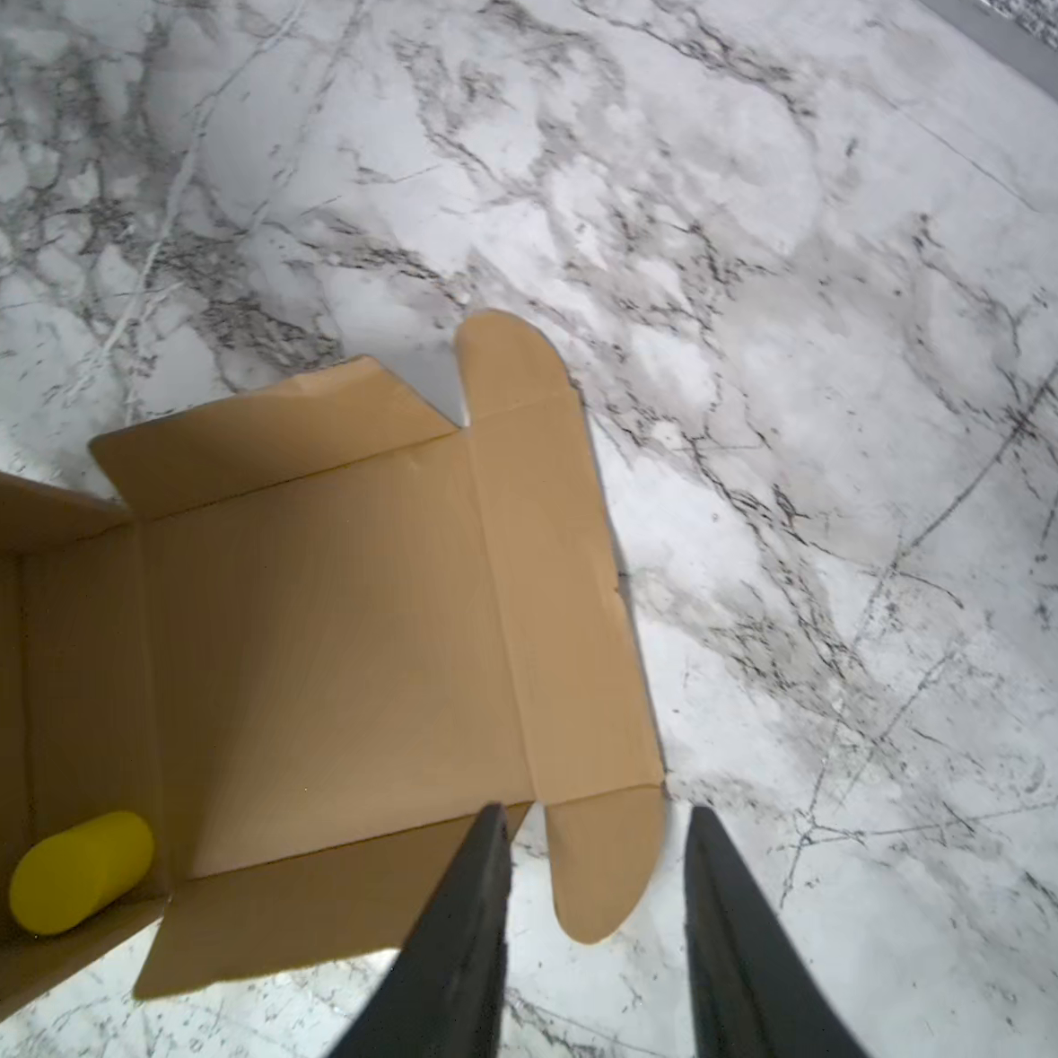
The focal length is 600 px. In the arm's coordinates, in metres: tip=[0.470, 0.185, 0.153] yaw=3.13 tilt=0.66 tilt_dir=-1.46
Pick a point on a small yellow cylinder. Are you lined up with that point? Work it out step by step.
Small yellow cylinder: at (79, 872)
Spot straight below the gripper: (626, 707)
Gap right in the image ≈ -0.202 m
Gap up in the image ≈ -0.056 m
Image right, in the arm's axes = (cos(yaw), sin(yaw)) = (cos(3.13), sin(3.13)) = (-1.000, 0.012)
Image up, in the arm's axes = (-sin(yaw), cos(yaw)) = (-0.012, -1.000)
Move = gap right × image right + gap up × image up = -0.202 × (-1.000, 0.012) + (-0.056) × (-0.012, -1.000) = (0.203, 0.054) m
Goal = tip + move = (0.470, 0.185) + (0.203, 0.054) = (0.673, 0.239) m
Length of the move = √(0.203² + 0.054²) = 0.210 m
Lined up (within 0.02 m)? 0.210 ≥ 0.02, so no
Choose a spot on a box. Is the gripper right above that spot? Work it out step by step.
Box: at (321, 634)
Spot straight below the gripper: (626, 707)
Gap right in the image ≈ -0.126 m
Gap up in the image ≈ 0.025 m
Image right, in the arm's axes = (cos(yaw), sin(yaw)) = (cos(3.13), sin(3.13)) = (-1.000, 0.012)
Image up, in the arm's axes = (-sin(yaw), cos(yaw)) = (-0.012, -1.000)
Move = gap right × image right + gap up × image up = -0.126 × (-1.000, 0.012) + 0.025 × (-0.012, -1.000) = (0.126, -0.027) m
Goal = tip + move = (0.470, 0.185) + (0.126, -0.027) = (0.596, 0.158) m
Length of the move = √(0.126² + (-0.027)²) = 0.129 m
Lined up (within 0.02 m)? 0.129 ≥ 0.02, so no
